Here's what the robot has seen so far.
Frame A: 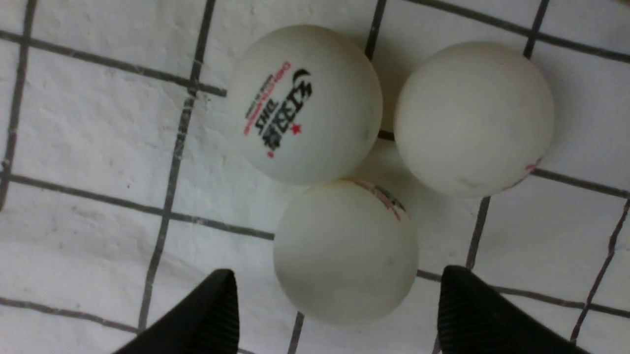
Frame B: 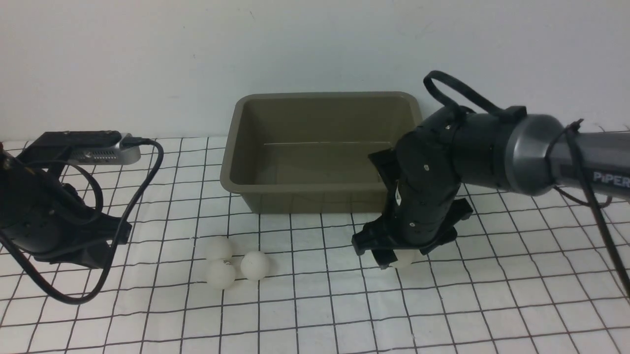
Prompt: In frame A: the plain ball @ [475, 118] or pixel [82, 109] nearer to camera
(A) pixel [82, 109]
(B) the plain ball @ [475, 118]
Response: B

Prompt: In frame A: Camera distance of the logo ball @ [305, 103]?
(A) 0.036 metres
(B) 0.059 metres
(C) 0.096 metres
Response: C

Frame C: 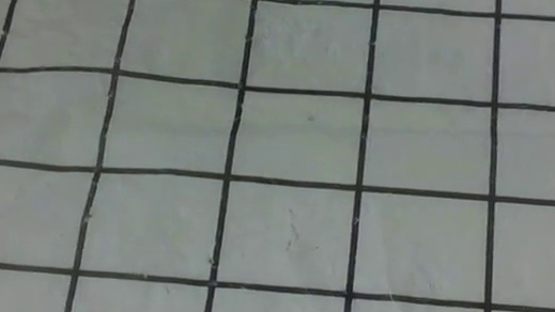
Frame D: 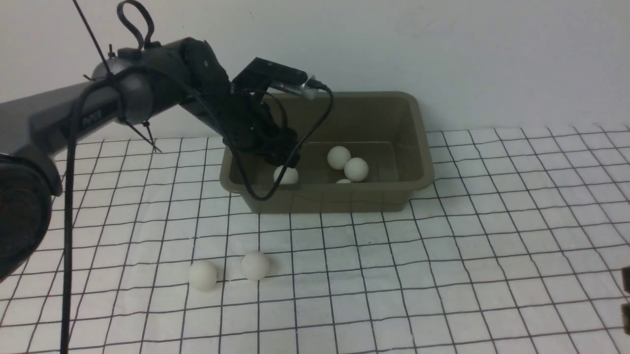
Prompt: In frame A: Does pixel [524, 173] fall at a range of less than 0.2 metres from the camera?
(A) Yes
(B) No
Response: A

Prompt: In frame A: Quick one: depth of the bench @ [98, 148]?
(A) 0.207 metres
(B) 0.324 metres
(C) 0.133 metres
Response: C

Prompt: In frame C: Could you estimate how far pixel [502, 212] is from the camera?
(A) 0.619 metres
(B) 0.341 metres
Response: B

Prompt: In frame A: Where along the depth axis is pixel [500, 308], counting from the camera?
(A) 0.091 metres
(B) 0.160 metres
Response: A

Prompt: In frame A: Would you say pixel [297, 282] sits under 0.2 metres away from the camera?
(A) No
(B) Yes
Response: B

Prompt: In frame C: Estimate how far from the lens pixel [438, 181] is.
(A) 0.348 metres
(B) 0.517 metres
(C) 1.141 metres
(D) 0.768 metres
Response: A

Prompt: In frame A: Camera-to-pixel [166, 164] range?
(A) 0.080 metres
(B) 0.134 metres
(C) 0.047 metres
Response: B

